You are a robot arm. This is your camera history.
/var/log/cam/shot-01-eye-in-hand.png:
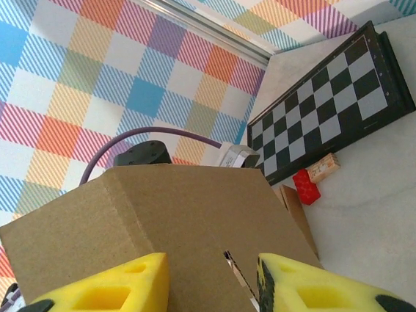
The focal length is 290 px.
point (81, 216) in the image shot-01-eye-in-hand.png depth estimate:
10.0 centimetres
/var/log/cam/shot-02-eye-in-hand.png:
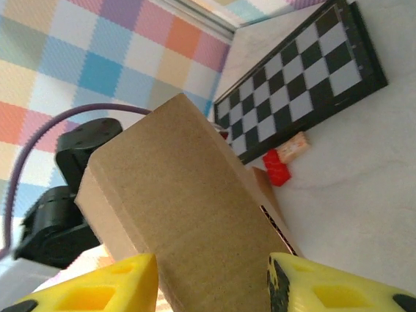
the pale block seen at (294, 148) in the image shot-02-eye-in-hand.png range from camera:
49.8 centimetres
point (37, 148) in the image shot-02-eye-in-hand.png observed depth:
68.6 centimetres
